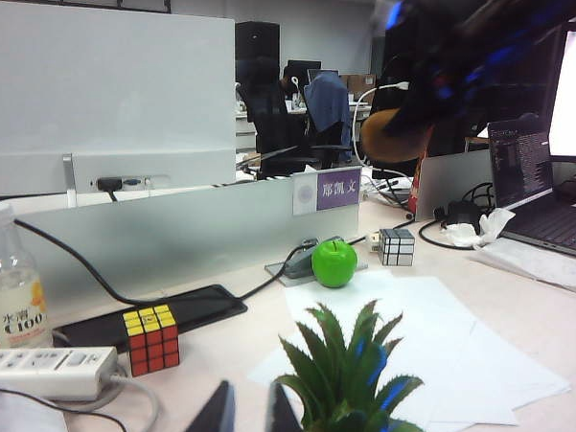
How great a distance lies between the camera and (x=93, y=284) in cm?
69.0

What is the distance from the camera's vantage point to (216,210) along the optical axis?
0.779 meters

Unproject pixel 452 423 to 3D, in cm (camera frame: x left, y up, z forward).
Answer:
(-17.5, -22.1, 46.3)

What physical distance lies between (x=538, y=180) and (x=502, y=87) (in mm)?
390

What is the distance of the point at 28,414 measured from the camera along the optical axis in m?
0.420

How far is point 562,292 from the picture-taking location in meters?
0.748

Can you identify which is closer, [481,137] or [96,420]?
[96,420]

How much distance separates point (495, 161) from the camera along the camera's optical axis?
39.35 inches

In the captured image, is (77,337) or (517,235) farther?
(517,235)

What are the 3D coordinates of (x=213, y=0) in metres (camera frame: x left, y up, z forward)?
(1.016, 2.936, 5.957)

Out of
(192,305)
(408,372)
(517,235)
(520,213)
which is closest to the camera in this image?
(408,372)

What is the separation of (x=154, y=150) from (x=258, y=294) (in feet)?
1.139

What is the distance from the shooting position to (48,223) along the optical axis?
628mm

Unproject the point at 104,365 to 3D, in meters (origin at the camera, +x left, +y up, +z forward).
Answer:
(0.205, -0.167, 0.493)

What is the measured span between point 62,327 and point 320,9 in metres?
6.238

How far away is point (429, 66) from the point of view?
1.265 ft

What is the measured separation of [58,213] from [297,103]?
4014 mm

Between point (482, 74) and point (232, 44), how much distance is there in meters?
0.579

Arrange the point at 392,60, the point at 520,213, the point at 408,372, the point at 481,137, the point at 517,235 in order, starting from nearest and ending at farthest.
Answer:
the point at 408,372
the point at 517,235
the point at 520,213
the point at 392,60
the point at 481,137

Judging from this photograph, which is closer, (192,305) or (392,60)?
(192,305)

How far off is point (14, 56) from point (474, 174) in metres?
1.091

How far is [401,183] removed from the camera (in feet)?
4.162

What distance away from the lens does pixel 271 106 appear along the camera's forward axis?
2.617m
